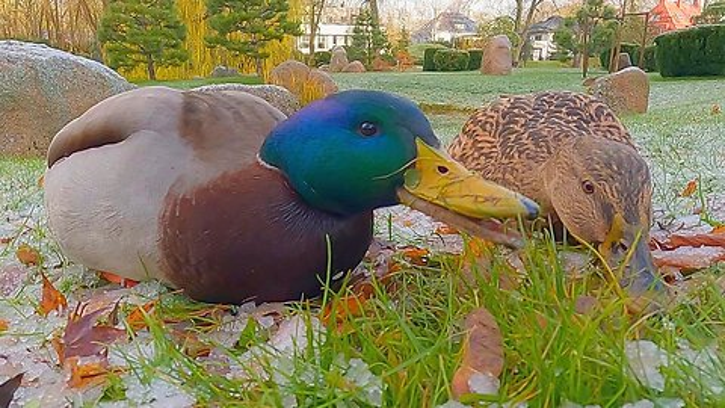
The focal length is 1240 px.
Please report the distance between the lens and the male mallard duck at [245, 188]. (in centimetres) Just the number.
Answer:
91
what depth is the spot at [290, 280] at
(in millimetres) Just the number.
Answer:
927
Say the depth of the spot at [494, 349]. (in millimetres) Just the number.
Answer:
783
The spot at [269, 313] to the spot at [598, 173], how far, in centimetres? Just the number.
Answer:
28
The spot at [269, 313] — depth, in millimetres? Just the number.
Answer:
931
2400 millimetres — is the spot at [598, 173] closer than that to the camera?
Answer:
Yes
